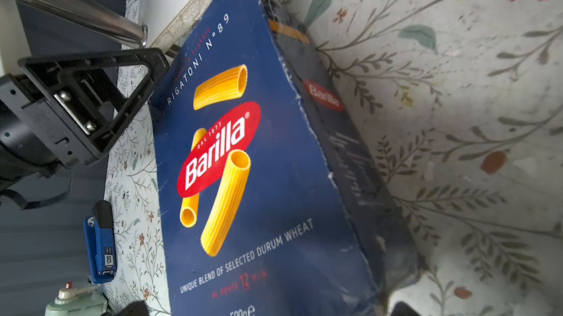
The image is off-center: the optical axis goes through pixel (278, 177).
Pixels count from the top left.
Output the position of the blue stapler relative to the camera: x, y, z in cm, axes x forward, y right, z up. (47.3, -32.9, -8.8)
